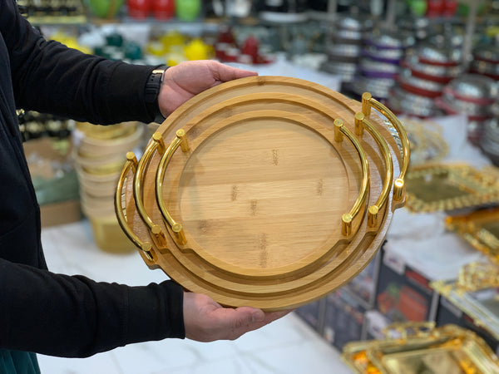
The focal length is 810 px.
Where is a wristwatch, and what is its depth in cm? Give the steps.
Position in the image: (155, 92)
Edge pixels: (155, 121), (156, 67)
Size in pixels = sqrt((156 - 155)^2 + (121 - 67)^2) = 54 px
Real size: about 7.3 cm
Distance from the camera = focal length * real size / size in pixels = 810 * 7.3 / 54 = 109.5 cm
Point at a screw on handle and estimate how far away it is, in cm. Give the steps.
Position in the image: (401, 134)
Edge pixels: (368, 92), (402, 196)
Size in pixels = sqrt((402 - 368)^2 + (196 - 92)^2) = 109 px
Real size: about 13.8 cm
Distance from the camera = focal length * real size / size in pixels = 810 * 13.8 / 109 = 102.6 cm
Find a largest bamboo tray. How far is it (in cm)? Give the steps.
Position in the image: (264, 191)
Edge pixels: (120, 221), (407, 161)
Size in pixels = sqrt((407 - 120)^2 + (221 - 161)^2) = 293 px
Real size: about 36.0 cm
Distance from the camera = focal length * real size / size in pixels = 810 * 36.0 / 293 = 99.5 cm
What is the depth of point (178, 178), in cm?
101.5
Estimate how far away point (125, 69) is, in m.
1.10
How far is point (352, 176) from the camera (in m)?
1.00
